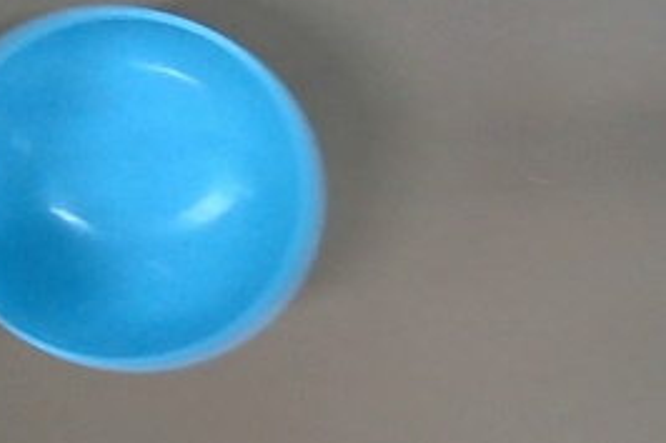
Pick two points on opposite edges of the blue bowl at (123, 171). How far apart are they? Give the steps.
Actual span ~ 13.2 cm
Opposite edges: (43, 348), (203, 28)
Apparent span = sqrt((203 - 43)**2 + (348 - 28)**2) = 358 px
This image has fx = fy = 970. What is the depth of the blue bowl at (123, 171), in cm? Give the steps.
Distance from the camera = focal length * actual span / apparent span = 970 * 13.2 / 358 = 35.8 cm
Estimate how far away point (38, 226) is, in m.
0.377
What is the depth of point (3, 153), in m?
0.358
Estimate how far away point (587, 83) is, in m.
0.395
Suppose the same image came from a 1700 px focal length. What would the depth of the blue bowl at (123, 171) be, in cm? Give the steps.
Distance from the camera = focal length * actual span / apparent span = 1700 * 13.2 / 358 = 62.7 cm
